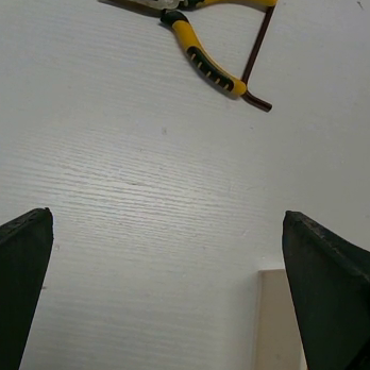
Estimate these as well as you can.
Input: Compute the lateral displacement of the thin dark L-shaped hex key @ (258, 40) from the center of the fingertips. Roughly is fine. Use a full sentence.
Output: The horizontal offset in the image from the tool tip to the thin dark L-shaped hex key @ (258, 40) is 3 in to the right.
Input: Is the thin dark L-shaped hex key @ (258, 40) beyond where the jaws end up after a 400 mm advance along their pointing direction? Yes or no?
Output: No.
